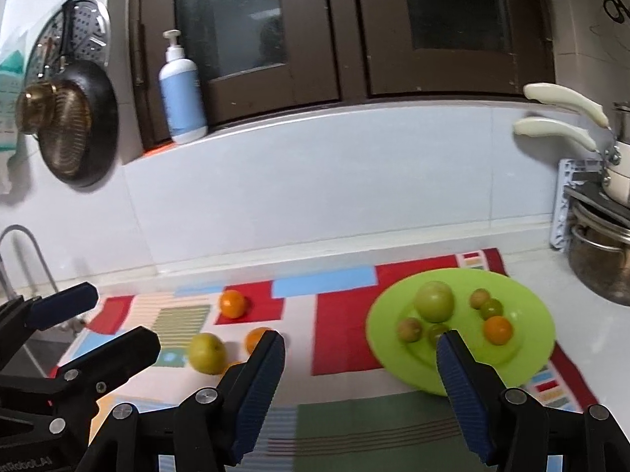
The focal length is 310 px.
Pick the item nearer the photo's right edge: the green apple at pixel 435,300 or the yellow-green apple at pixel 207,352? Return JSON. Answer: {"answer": "the green apple"}
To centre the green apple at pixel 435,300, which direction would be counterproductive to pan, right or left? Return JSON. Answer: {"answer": "left"}
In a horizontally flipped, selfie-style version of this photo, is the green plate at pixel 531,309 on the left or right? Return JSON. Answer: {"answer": "left"}
